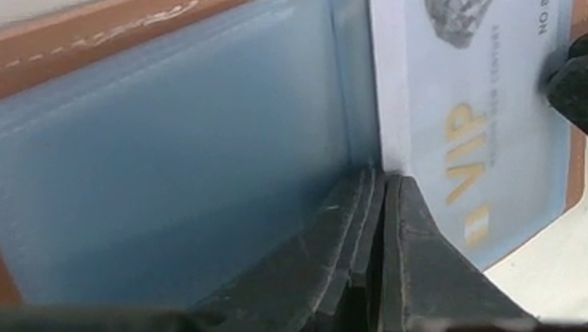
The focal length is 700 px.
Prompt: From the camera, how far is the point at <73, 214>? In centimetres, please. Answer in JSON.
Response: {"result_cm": 11.4}

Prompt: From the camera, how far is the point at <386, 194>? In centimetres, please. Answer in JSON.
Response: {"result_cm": 12.6}

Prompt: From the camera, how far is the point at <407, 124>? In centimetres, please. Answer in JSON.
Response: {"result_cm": 14.6}

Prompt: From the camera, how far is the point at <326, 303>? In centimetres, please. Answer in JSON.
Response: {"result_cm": 8.1}

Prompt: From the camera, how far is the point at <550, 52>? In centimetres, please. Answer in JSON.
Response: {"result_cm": 16.6}

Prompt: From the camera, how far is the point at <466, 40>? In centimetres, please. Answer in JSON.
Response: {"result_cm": 14.6}

